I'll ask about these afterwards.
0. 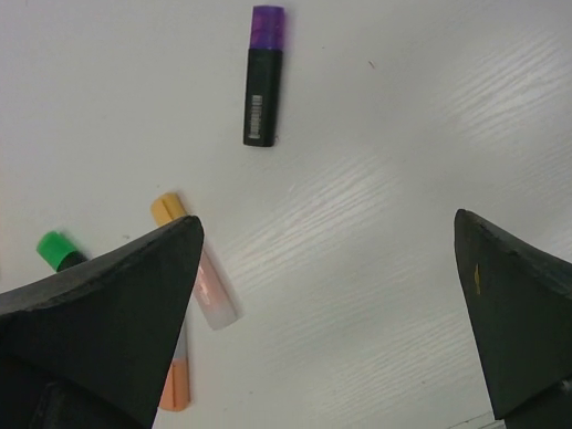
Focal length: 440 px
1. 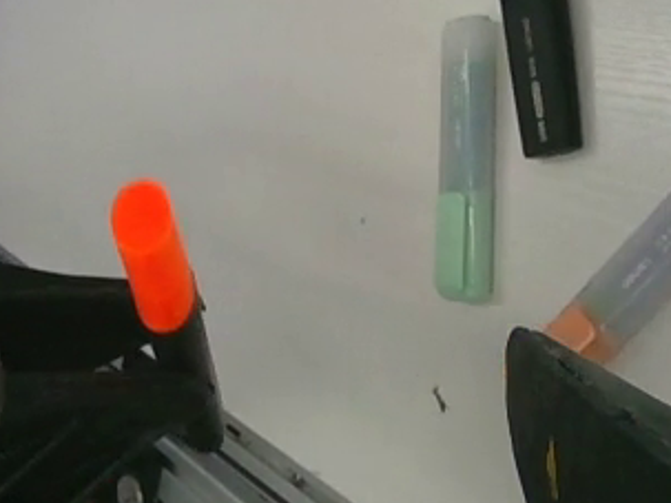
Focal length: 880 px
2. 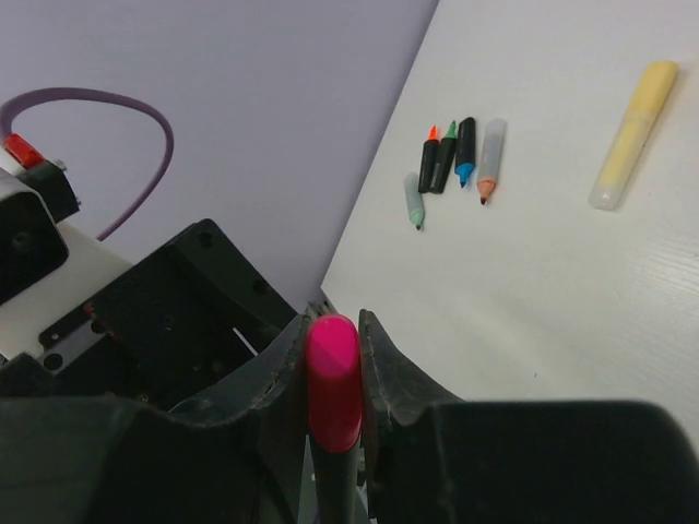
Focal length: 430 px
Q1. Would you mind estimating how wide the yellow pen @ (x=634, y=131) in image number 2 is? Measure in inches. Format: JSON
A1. {"answer_in": 0.9}

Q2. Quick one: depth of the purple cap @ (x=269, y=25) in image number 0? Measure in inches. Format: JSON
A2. {"answer_in": 12.6}

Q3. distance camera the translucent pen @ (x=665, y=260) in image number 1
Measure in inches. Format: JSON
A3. {"answer_in": 11.7}

